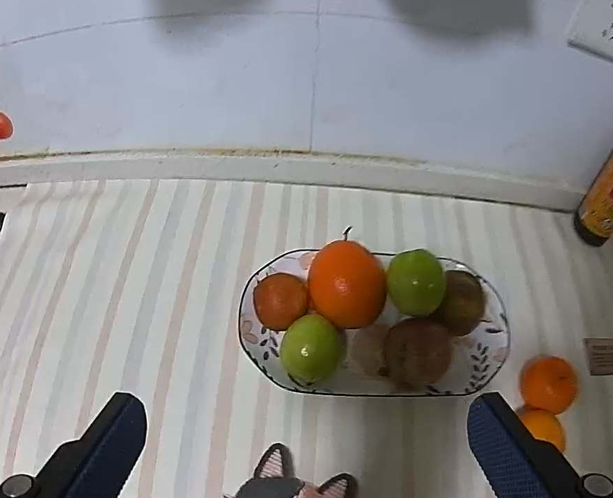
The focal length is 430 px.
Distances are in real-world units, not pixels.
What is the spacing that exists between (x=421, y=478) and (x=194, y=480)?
209mm

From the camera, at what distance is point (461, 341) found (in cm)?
41.8

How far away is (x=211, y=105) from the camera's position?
46.9 centimetres

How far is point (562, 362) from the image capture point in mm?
366

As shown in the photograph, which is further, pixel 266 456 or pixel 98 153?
pixel 98 153

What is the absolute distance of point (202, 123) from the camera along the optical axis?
0.490 meters

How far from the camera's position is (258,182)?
1.806 feet

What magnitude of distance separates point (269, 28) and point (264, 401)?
366 millimetres

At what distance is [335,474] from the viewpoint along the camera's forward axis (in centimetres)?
34.4

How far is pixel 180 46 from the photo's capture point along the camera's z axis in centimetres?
40.2

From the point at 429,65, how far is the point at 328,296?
0.265 metres

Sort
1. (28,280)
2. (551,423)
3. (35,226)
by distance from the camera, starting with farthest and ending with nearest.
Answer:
(35,226)
(28,280)
(551,423)

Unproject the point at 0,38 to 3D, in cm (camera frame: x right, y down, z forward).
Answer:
(-35.9, -25.7, 36.2)

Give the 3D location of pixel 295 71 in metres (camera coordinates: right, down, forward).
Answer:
(-0.011, -0.190, 0.430)

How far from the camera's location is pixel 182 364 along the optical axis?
1.318 feet

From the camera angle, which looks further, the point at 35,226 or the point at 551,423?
the point at 35,226

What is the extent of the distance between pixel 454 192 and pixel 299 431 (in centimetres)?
36.5
